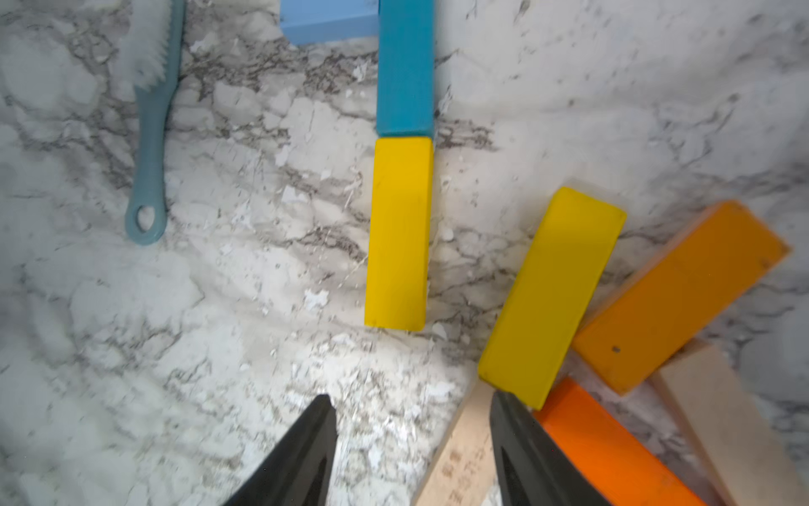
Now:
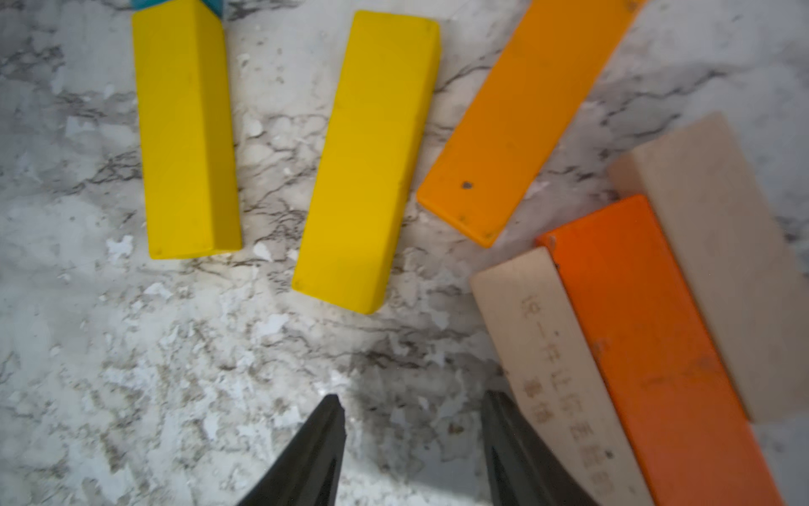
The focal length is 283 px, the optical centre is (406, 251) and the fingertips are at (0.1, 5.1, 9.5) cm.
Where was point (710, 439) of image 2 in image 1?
out of view
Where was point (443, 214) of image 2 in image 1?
[593, 363]
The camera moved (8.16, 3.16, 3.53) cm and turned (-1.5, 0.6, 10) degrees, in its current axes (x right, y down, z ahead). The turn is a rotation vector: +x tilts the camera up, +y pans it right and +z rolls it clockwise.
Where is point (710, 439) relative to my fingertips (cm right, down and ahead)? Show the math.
Match in image 1: out of view, so can't triangulate
Depth ≈ 7.5 cm
Right of the camera ≈ 8.1 cm
Down from the camera ≈ 4.7 cm
From the fingertips = (right, down, depth) - fingertips = (8.1, 4.7, 7.5) - (0.1, 5.1, 9.5) = (8.0, -0.4, -2.0) cm
Would closing now pinch that exact spot? no
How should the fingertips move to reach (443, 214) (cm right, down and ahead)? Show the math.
Match in image 1: (593, 363)
Lens distortion: small
With the camera's turn undone = (593, 363) rotated by (1.5, -0.6, -10) degrees = (603, 321)
Disparity in x = 603 - 443 = 160 px
Pixels from centre = 603 - 406 = 197 px
Depth = (focal length · move right - pixels from centre · move ahead) / disparity = (283 · 8.16 - 197 · 3.53) / 160 = (2309.28 - 695.41) / 160 = 1613.87 / 160 = 10.1 cm
Right of the camera = (x - centre x) · depth / focal length = (443 - 406) · 10.1 / 283 = 1.3 cm
Down from the camera = (y - centre y) · depth / focal length = (214 - 251) · 10.1 / 283 = -1.3 cm
From the fingertips = (right, down, depth) - fingertips = (1.3, -1.3, 10.1) - (0.1, 5.1, 9.5) = (1.2, -6.4, 0.6) cm
Would closing now pinch that exact spot? no
